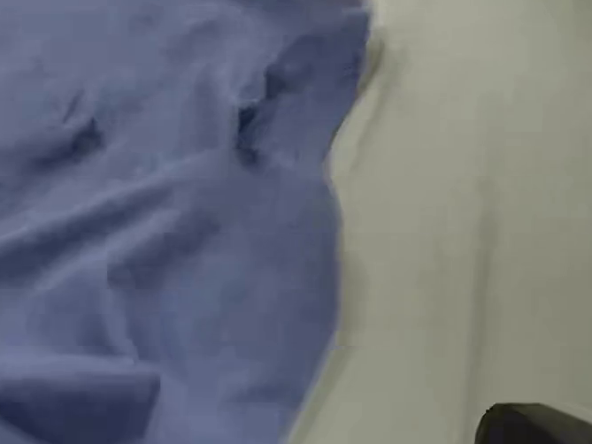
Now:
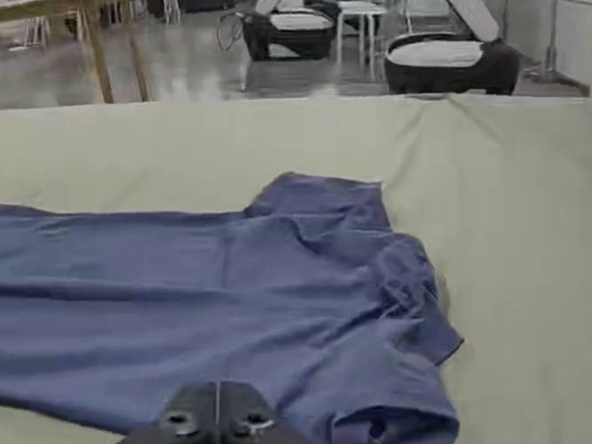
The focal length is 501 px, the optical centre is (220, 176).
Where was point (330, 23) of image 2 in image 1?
out of view
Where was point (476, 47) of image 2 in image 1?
out of view
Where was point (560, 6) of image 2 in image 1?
out of view
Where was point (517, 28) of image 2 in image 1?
out of view
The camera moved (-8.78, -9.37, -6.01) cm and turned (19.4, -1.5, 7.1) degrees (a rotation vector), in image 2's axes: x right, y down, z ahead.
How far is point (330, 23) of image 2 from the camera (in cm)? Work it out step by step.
Same point in image 1: out of view, so can't triangulate
Estimated depth ≈ 374.3 cm
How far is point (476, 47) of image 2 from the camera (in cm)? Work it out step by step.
Same point in image 1: out of view, so can't triangulate
Estimated depth ≈ 227.1 cm
